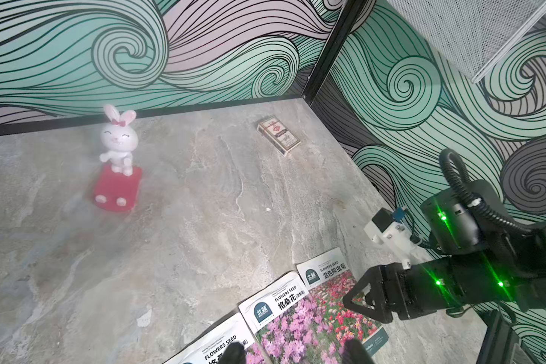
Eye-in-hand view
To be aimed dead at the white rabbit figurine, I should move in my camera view up.
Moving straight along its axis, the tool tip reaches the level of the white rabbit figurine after 10.6 inches.
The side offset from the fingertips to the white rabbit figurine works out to 8.9 inches to the left.
